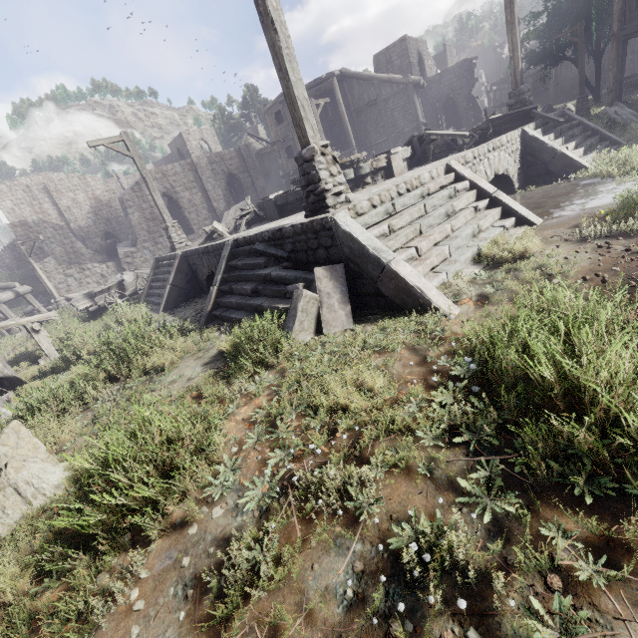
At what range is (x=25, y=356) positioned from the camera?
11.9m

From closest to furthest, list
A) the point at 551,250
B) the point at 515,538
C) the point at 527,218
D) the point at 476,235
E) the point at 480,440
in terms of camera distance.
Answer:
the point at 515,538 → the point at 480,440 → the point at 551,250 → the point at 476,235 → the point at 527,218

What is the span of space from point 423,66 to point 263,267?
4374 cm

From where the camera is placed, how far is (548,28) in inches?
970

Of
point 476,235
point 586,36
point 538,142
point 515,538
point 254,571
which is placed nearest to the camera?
point 515,538

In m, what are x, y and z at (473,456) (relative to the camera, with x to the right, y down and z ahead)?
(1.14, 1.02, 2.37)

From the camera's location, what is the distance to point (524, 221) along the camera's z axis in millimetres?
6434

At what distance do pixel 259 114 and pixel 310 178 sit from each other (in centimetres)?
8355

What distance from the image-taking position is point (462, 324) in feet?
13.2

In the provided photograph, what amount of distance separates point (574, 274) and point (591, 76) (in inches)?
2082

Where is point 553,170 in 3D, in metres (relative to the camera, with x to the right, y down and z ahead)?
(6.73, -4.25, 9.15)

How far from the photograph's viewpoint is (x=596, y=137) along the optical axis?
34.6 ft

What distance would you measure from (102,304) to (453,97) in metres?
39.6

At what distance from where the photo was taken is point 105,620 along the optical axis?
2.10m

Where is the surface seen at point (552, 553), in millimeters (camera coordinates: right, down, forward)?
(1244, 1249, 1697)

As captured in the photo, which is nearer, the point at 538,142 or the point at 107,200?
the point at 538,142

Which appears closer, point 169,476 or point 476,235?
point 169,476

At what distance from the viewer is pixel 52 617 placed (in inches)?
91.4

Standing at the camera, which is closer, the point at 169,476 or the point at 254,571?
the point at 254,571

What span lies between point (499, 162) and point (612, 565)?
368 inches

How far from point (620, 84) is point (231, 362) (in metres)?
27.5

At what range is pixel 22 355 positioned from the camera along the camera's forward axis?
11492mm

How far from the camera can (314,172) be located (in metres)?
5.77
